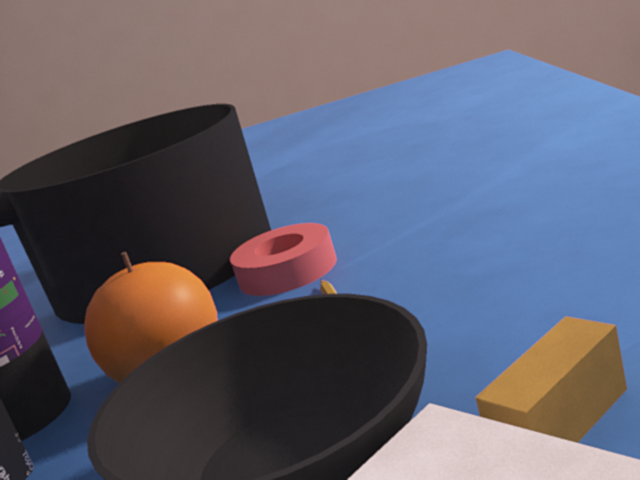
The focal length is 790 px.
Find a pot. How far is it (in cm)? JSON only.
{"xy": [136, 203], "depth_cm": 47.6}
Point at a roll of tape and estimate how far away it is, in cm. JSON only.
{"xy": [284, 265], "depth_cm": 46.5}
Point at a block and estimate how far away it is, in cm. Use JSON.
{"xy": [560, 381], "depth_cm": 26.4}
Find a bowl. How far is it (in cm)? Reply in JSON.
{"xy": [267, 395], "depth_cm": 34.4}
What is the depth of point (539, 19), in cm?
278.7
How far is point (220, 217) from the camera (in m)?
0.507
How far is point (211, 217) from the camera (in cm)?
50.3
